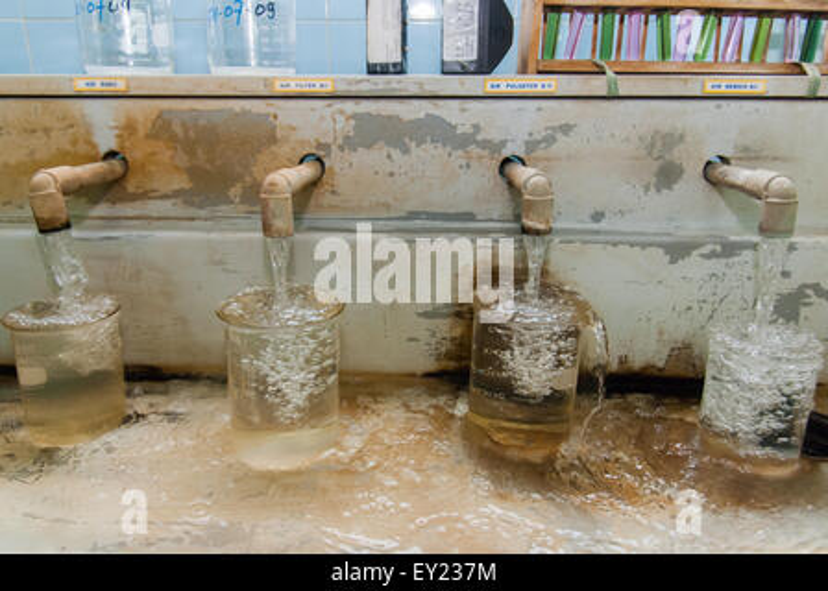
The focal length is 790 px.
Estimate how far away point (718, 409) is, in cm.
69.0
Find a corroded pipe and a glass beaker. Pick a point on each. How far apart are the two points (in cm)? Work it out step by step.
Corroded pipe: pixel (67, 185), depth ~ 66.5 cm
Glass beaker: pixel (281, 375), depth ~ 65.8 cm
Gap in the image plane ~ 24.1 cm
Depth gap = 66.5 - 65.8 = 0.7 cm
Total distance = sqrt(gap in the image plane**2 + depth gap**2) = sqrt(24.1**2 + 0.7**2) = 24.1 cm
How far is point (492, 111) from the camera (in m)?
0.74
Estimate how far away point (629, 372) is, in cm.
80.1
